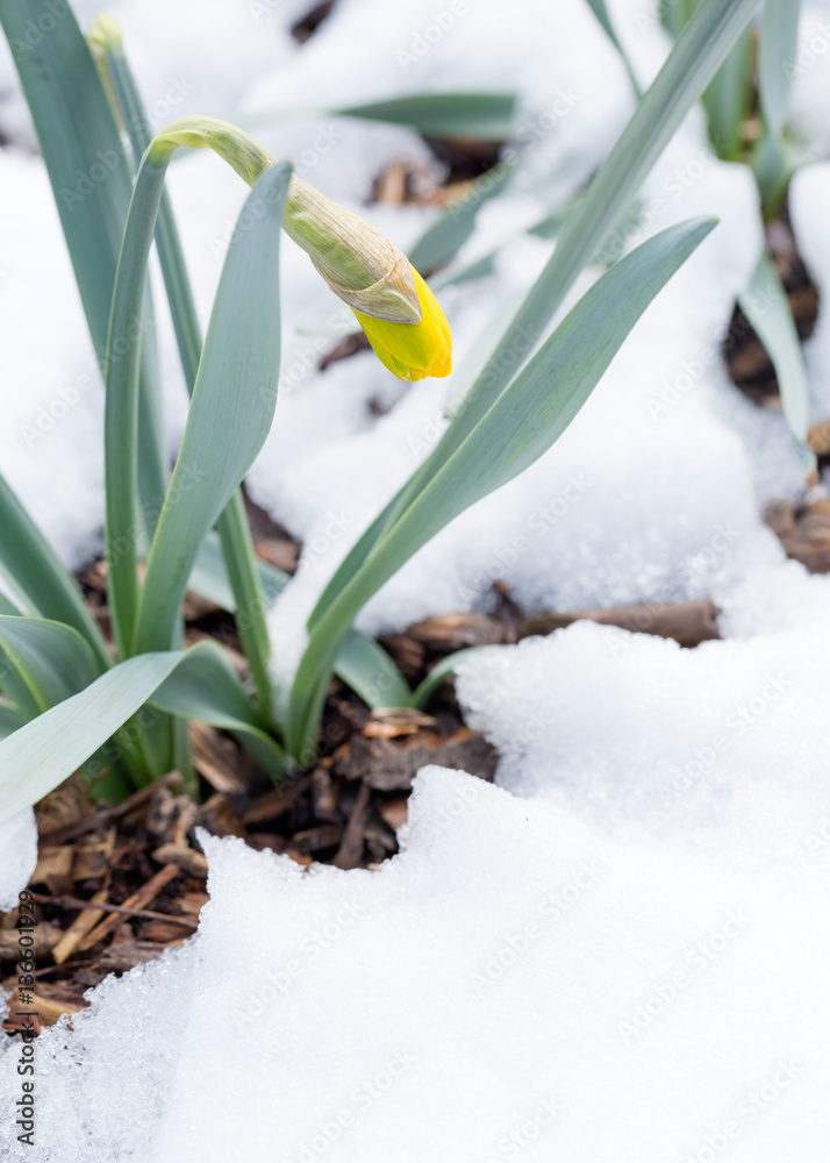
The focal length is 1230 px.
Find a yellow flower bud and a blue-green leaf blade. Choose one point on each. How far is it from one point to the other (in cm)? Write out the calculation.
Yellow flower bud: pixel (338, 254), depth ≈ 26.8 cm
Blue-green leaf blade: pixel (222, 405), depth ≈ 28.4 cm
Offset in the image plane ≈ 4.1 cm
Depth offset = 28.4 - 26.8 = 1.6 cm
Total distance = √(offset in the image plane² + depth offset²) = √(4.1² + 1.6²) = 4.4 cm
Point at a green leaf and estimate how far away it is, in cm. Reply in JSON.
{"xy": [188, 350], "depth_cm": 35.3}
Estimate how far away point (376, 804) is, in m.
0.404
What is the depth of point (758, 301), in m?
0.495
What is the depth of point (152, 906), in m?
0.378
